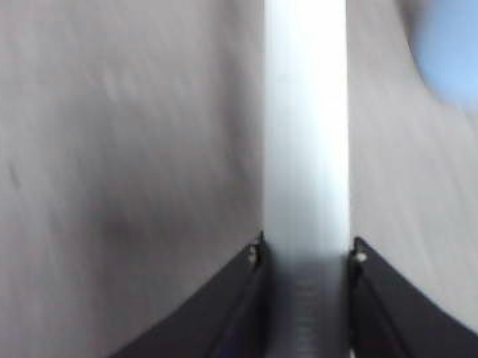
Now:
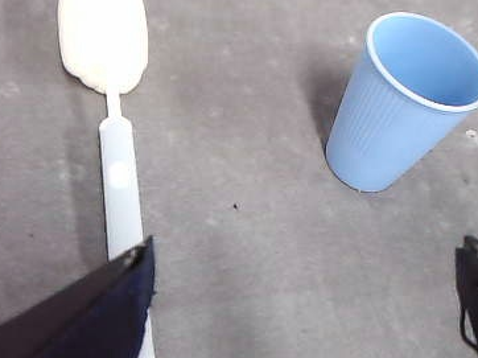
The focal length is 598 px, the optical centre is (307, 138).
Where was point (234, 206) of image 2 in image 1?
hidden
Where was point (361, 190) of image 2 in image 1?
[459, 105]
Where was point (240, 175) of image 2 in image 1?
hidden
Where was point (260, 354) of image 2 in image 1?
hidden
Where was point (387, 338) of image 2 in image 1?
out of view
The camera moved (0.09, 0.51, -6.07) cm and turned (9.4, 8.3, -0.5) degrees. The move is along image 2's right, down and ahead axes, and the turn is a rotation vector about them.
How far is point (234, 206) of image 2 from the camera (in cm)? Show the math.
Same point in image 1: hidden, so can't triangulate
Depth ~ 38.0 cm
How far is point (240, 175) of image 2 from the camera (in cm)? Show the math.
Same point in image 1: hidden, so can't triangulate
Depth ~ 39.7 cm
